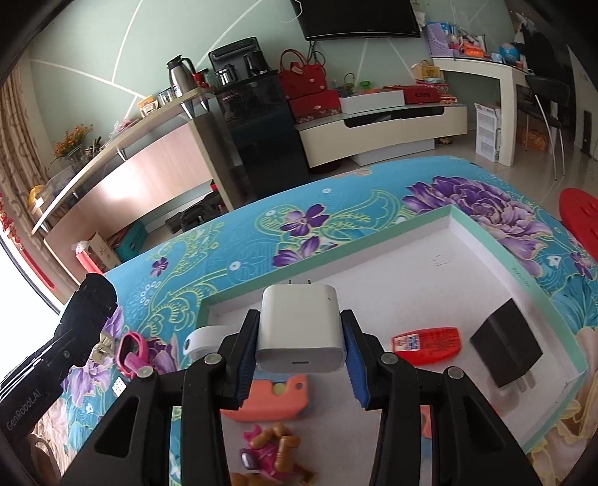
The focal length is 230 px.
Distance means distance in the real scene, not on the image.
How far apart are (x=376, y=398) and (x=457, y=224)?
0.218 meters

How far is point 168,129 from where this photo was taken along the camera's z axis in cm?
115.9

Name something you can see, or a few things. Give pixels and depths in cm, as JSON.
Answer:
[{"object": "tray", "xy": [486, 239], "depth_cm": 16.4}, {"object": "white charger", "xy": [299, 329], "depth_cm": 9.7}]

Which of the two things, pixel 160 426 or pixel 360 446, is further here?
pixel 360 446

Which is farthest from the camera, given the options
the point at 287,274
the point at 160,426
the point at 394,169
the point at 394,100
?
the point at 394,100

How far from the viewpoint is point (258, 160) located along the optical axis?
1.106 meters

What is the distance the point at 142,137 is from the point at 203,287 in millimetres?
1523

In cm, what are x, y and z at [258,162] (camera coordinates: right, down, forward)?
(-20.5, -49.4, 111.5)

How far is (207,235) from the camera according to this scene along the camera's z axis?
13.47 inches

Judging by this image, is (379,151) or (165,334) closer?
(165,334)

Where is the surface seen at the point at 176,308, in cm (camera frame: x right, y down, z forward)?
(-15.3, 6.5, 25.5)

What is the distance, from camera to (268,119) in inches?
38.13

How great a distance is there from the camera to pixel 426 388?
6.2 centimetres

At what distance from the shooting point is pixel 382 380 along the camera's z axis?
6.8 cm

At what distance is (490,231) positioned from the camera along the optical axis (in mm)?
192

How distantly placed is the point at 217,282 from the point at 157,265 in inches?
5.82

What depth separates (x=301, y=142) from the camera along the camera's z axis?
1105 millimetres

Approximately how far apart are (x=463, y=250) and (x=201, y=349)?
257 millimetres
